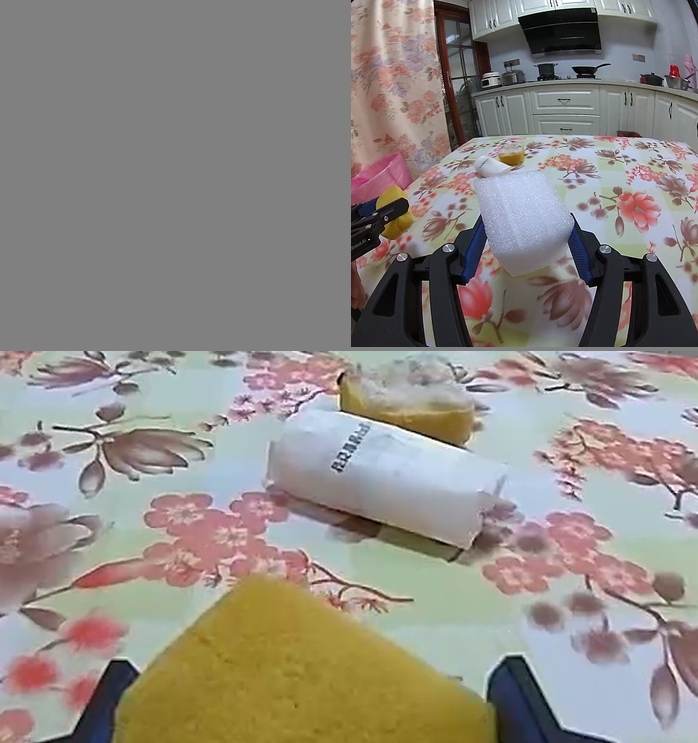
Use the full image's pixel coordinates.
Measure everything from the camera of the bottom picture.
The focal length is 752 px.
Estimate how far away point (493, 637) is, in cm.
24.8
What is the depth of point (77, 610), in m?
0.246
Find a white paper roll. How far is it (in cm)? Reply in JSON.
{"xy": [384, 483], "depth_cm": 29.3}
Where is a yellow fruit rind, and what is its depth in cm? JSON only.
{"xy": [408, 405], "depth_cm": 34.7}
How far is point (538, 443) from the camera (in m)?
0.381
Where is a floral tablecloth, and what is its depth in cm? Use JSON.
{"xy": [687, 471], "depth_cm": 36.7}
